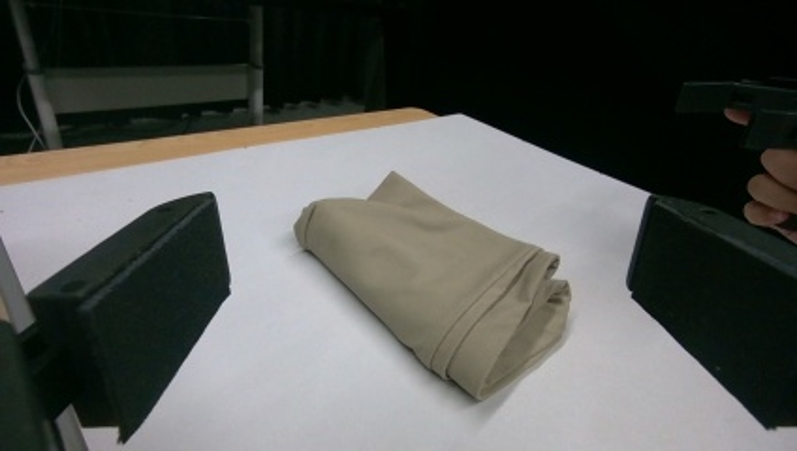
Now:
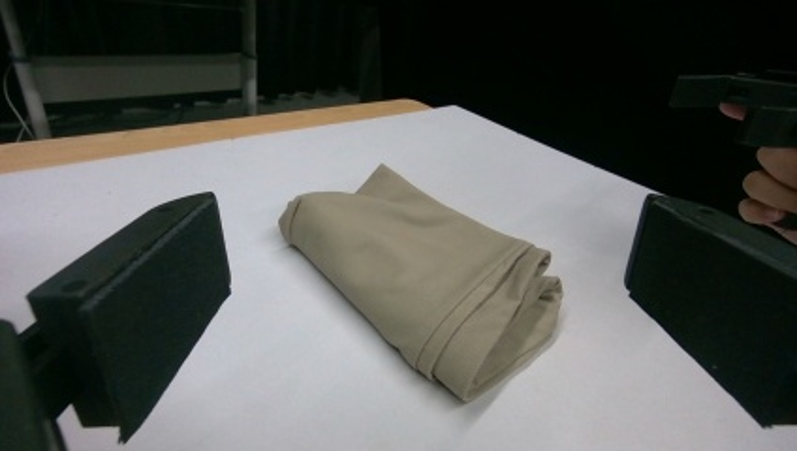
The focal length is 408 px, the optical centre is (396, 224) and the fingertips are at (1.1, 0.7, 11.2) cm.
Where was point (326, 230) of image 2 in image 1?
[340, 235]
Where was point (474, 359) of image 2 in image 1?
[487, 359]
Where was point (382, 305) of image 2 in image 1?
[396, 307]
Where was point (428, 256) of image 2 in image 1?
[441, 260]
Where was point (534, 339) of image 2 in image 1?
[545, 340]
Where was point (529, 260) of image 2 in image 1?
[538, 263]
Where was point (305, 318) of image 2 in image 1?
[321, 320]
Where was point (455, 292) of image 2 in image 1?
[468, 294]
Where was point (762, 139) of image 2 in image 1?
[764, 143]
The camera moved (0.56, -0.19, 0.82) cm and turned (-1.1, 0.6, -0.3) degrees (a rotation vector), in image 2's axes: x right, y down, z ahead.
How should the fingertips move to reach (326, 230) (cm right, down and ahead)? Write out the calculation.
Match in image 1: (340, 235)
Lens distortion: small
Without the rotation = (340, 235) rotated by (1.1, -0.6, 0.3) degrees = (336, 227)
Disparity in x = 336 − 326 = 10 px
Pixels from centre = 336 − 396 = -60 px
Depth = (focal length × move right − pixels from centre × move ahead) ÷ disparity = (408 × 0.56 − (-60) × 0.82) ÷ 10 = (228.48 − (-49.2)) ÷ 10 = 277.68 ÷ 10 = 27.8 cm
Right of the camera = (x − centre x) × depth ÷ focal length = (326 − 396) × 27.8 ÷ 408 = -4.8 cm
Down from the camera = (y − centre y) × depth ÷ focal length = (230 − 224) × 27.8 ÷ 408 = 0.4 cm
From the fingertips = (right, down, depth) − fingertips = (-4.8, 0.4, 27.8) − (1.1, 0.7, 11.2) = (-5.9, -0.3, 16.6) cm
Between the fingers? no
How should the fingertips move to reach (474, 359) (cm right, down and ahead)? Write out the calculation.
Match in image 1: (487, 359)
Lens distortion: small
Without the rotation = (487, 359) rotated by (1.1, -0.6, 0.3) degrees = (481, 351)
Disparity in y = 351 − 359 = -8 px, too small to triangulate
Depth ≈ 20.8 cm
Right of the camera = (x − centre x) × depth ÷ focal length = (474 − 396) × 20.8 ÷ 408 = 4.0 cm
Down from the camera = (y − centre y) × depth ÷ focal length = (359 − 224) × 20.8 ÷ 408 = 6.9 cm
From the fingertips = (right, down, depth) − fingertips = (4.0, 6.9, 20.8) − (1.1, 0.7, 11.2) = (2.9, 6.2, 9.6) cm
Between the fingers? no
